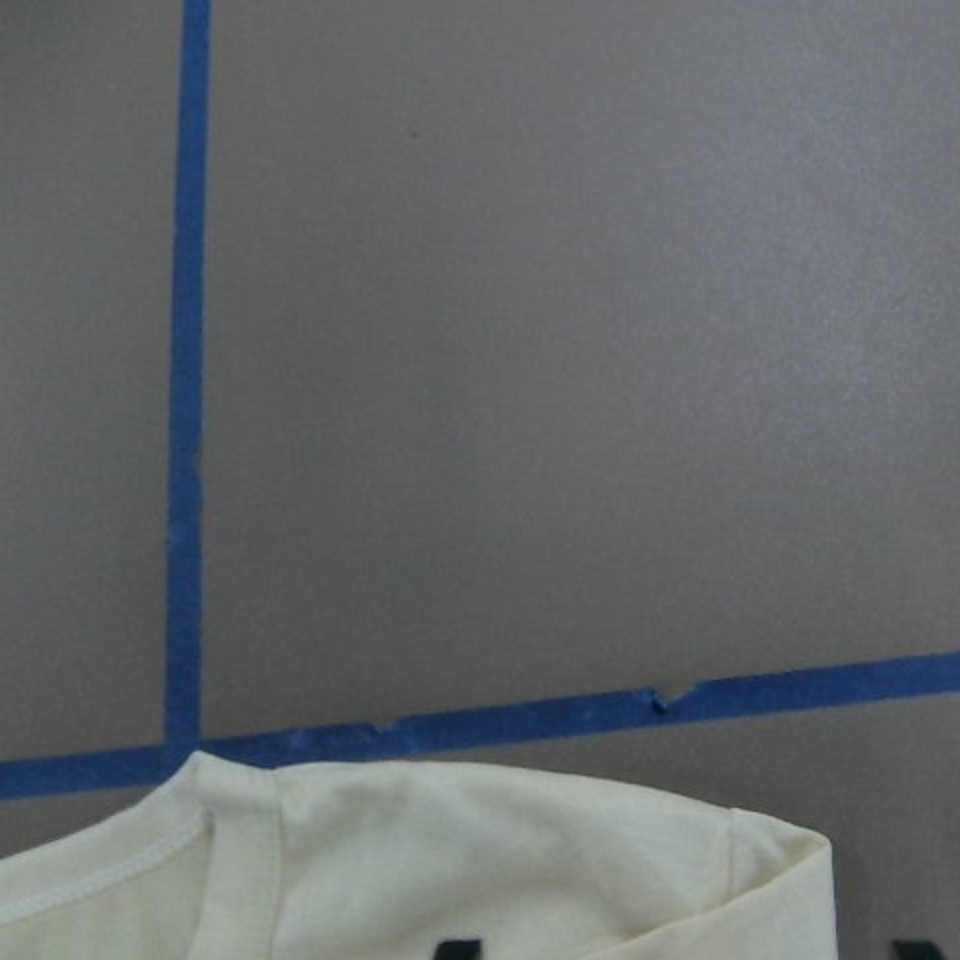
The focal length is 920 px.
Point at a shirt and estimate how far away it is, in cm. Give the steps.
Location: (377, 859)
Edge pixels: (15, 855), (829, 855)
Size in the image = 829 - 15 = 814 px
Actual size ≈ 20.7 cm
Distance from the camera = focal length · actual size / size in the image = 920 · 20.7 / 814 = 23.4 cm
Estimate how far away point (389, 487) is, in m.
0.263
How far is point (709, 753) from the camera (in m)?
0.236
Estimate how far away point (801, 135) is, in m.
0.286
